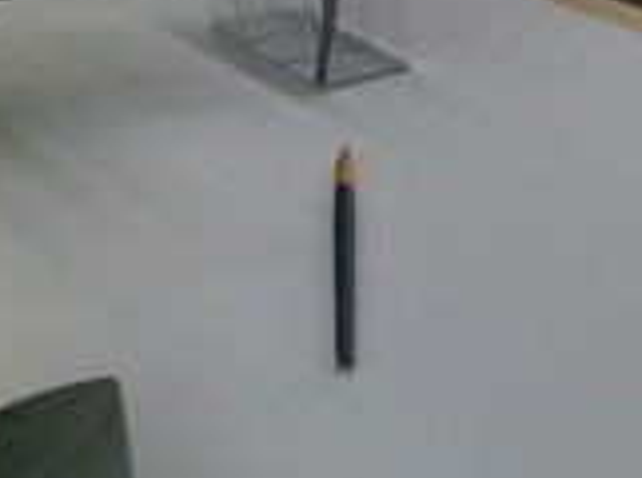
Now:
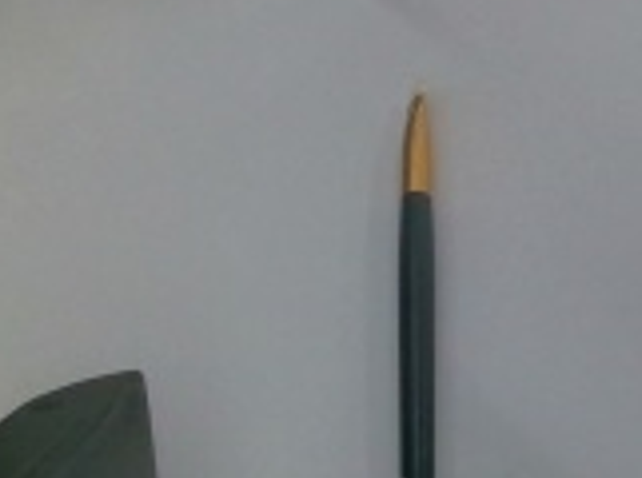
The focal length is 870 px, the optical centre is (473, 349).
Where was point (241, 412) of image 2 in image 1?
[238, 276]
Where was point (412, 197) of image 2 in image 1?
[343, 188]
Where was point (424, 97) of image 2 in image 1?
[350, 149]
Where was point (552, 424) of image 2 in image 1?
[423, 278]
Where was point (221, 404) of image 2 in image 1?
[225, 273]
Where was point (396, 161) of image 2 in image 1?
[331, 179]
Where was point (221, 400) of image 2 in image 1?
[225, 272]
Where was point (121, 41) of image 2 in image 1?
[153, 130]
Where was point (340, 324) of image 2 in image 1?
[298, 243]
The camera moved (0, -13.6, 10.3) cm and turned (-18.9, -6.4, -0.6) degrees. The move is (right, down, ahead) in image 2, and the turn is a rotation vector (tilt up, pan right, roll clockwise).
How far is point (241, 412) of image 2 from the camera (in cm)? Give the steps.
Match in image 1: (238, 276)
Lens distortion: small
With the camera's turn undone = (238, 276) rotated by (18.9, 6.4, 0.6) degrees = (327, -29)
Disparity in y = -29 - 412 = -441 px
Pixels from centre = -29 - 349 = -378 px
Depth = (focal length · move down - pixels from centre · move ahead) / disparity = (870 · (-13.6) - (-378) · 10.3) / (-441) = (-11832 - (-3893.4)) / (-441) = -7938.6 / (-441) = 18.0 cm
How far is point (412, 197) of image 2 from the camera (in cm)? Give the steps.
Match in image 1: (343, 188)
Lens distortion: small
With the camera's turn undone = (343, 188) rotated by (18.9, 6.4, 0.6) degrees = (435, -138)
Disparity in y = -138 - 197 = -335 px
Pixels from centre = -138 - 349 = -487 px
Depth = (focal length · move down - pixels from centre · move ahead) / disparity = (870 · (-13.6) - (-487) · 10.3) / (-335) = (-11832 - (-5016.1)) / (-335) = -6815.9 / (-335) = 20.3 cm
